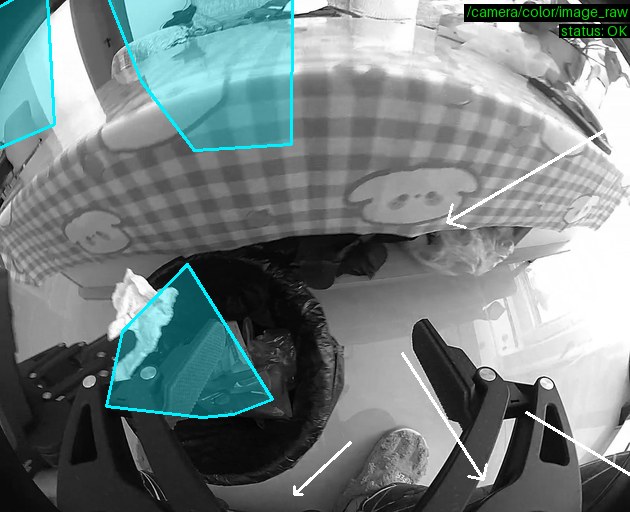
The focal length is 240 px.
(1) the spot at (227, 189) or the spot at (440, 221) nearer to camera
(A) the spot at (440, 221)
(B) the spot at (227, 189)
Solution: B
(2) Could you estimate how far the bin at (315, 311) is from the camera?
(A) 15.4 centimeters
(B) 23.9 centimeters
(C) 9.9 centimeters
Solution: B
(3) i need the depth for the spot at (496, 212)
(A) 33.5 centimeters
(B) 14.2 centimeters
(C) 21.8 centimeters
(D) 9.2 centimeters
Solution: C
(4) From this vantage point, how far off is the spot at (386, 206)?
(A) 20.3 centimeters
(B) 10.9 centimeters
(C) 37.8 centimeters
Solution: A
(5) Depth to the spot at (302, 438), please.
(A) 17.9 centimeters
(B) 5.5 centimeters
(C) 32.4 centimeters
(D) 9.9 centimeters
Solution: A
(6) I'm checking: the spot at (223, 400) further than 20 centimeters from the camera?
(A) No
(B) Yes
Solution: B
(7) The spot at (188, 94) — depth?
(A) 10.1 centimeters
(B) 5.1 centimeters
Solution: A
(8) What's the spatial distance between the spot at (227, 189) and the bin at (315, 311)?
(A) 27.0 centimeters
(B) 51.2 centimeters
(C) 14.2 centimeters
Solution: C
